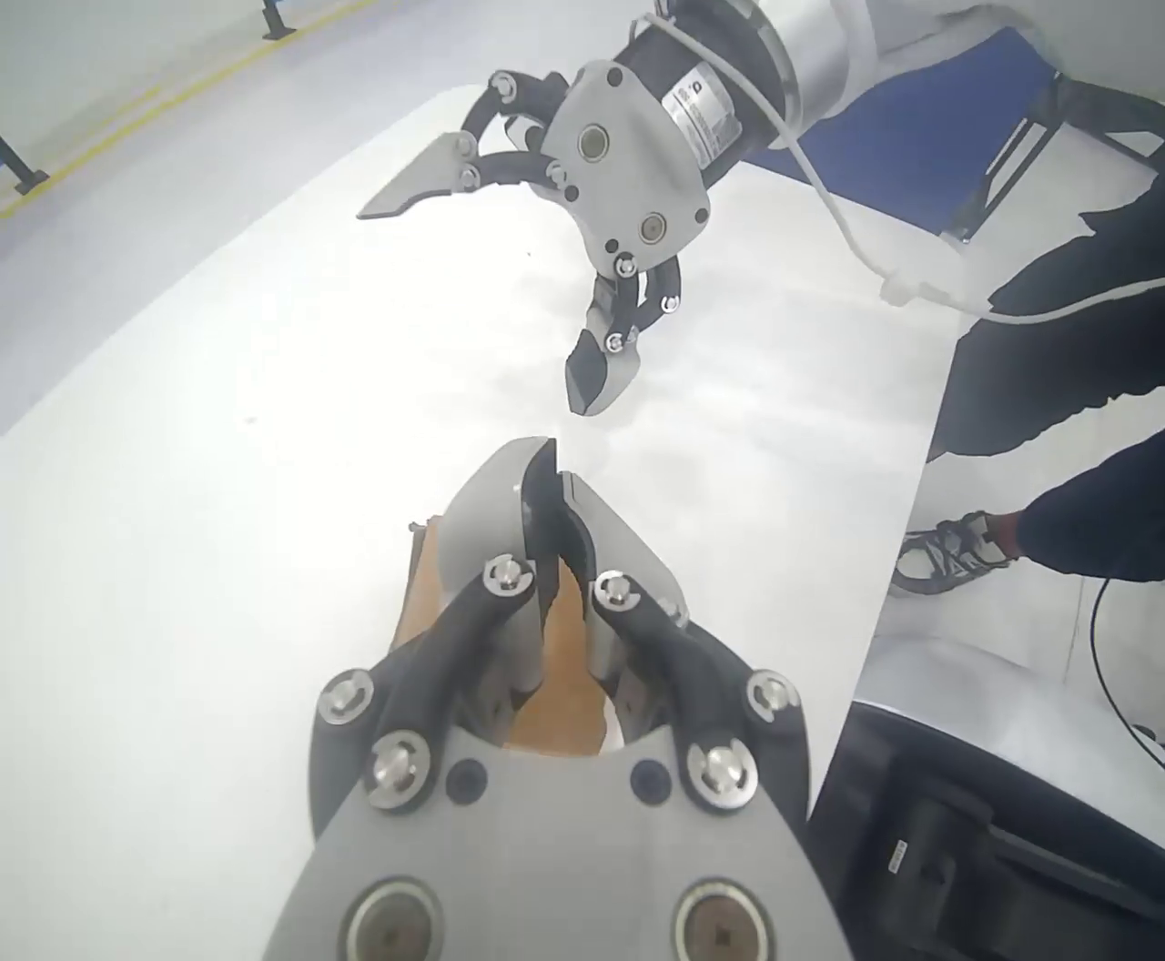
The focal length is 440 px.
Q: Measure the width of the white sticker at pixel (697, 101) from the image. [cm]
A: About 2.1 centimetres.
Q: How far away from the viewer does the white sticker at pixel (697, 101) sit? [cm]
A: That's 14.8 centimetres.
